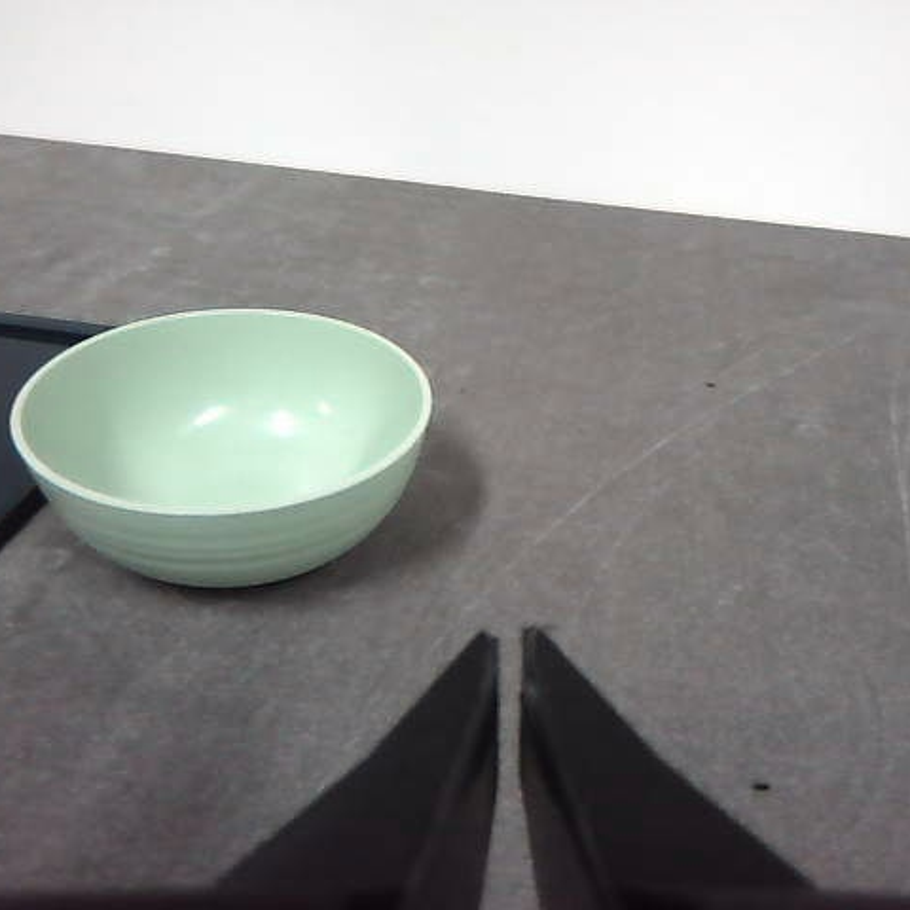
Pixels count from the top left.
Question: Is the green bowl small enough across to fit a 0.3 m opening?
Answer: yes

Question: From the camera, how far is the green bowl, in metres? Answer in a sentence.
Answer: The depth is 0.358 m.

